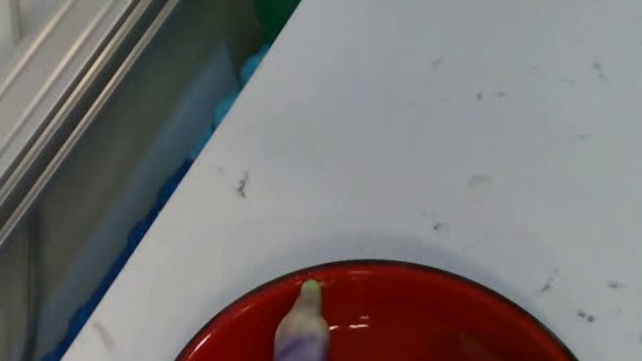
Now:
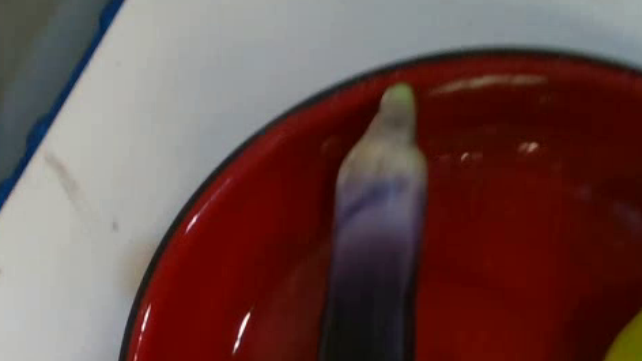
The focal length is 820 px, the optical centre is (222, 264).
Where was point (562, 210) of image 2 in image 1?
[415, 358]
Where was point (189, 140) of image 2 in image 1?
[186, 314]
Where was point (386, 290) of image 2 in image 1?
out of view
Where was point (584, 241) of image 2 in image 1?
out of view
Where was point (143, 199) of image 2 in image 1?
[155, 351]
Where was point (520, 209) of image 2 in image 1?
[390, 357]
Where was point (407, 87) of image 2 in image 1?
[315, 282]
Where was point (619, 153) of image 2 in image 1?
[444, 323]
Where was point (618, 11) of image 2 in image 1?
[447, 241]
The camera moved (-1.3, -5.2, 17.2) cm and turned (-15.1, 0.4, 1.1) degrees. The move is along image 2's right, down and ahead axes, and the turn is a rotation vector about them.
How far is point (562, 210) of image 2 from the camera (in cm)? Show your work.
Same point in image 1: (415, 358)
Lens distortion: small
Corrected for the turn = (415, 358) rotated by (15.1, -0.4, -1.1) degrees = (410, 137)
Shift in x = 410 - 562 = -152 px
Pixels from centre = 410 - 222 = 188 px
Depth = (focal length * move right - pixels from centre * move ahead) / shift = (820 * (-1.3) - 188 * 17.2) / (-152) = (-1066 - 3233.6) / (-152) = -4299.6 / (-152) = 28.3 cm
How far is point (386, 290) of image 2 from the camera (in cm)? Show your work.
Same point in image 1: out of view, so can't triangulate
Depth ~ 26.8 cm
